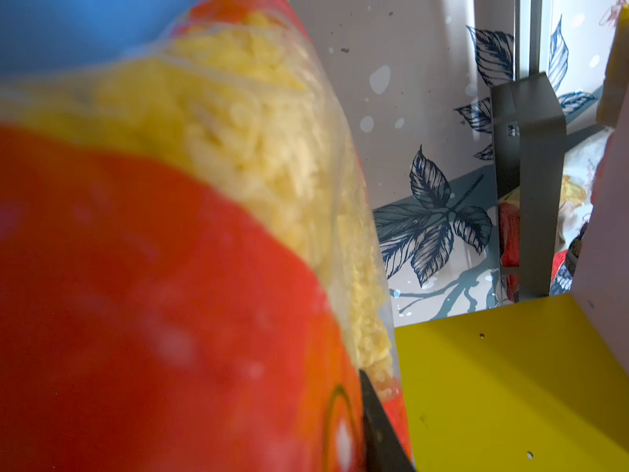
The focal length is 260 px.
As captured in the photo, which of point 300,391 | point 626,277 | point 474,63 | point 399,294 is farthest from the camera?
point 399,294

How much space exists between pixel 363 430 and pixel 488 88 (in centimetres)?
46.0

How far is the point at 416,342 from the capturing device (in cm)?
41.0

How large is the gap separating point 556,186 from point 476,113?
17.9 cm

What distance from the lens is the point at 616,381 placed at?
0.286 metres

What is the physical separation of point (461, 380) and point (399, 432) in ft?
1.041

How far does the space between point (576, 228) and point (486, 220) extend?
147 millimetres

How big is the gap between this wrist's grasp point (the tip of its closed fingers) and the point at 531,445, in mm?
351

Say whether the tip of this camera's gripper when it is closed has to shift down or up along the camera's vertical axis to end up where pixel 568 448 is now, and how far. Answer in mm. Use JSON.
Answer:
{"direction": "down", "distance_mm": 165}

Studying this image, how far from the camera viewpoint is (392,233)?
54.3cm

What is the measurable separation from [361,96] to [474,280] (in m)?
0.479

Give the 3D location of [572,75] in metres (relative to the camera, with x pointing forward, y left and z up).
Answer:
(0.351, -0.363, 0.211)

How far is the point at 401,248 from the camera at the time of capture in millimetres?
570

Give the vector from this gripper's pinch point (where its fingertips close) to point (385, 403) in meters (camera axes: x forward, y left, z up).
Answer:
(0.001, -0.022, -0.009)

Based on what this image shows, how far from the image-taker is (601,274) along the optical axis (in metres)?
0.283

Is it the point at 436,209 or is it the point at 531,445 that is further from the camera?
the point at 436,209

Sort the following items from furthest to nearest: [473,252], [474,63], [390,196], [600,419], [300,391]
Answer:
[473,252]
[390,196]
[474,63]
[600,419]
[300,391]

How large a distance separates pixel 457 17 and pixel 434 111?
0.109m

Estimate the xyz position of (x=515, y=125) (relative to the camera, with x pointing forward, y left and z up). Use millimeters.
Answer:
(266, -211, 108)

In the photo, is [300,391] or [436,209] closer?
[300,391]

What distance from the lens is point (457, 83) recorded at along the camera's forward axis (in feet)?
1.216

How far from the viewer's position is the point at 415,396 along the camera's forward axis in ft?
1.207

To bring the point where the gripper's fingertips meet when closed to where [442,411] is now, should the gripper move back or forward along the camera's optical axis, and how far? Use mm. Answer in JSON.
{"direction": "forward", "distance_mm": 248}

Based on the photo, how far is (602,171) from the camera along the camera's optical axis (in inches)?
9.63

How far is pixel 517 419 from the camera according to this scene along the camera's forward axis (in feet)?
1.003

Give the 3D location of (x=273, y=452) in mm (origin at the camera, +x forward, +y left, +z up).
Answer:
(62, 9, -47)

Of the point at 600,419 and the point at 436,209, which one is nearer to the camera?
the point at 600,419
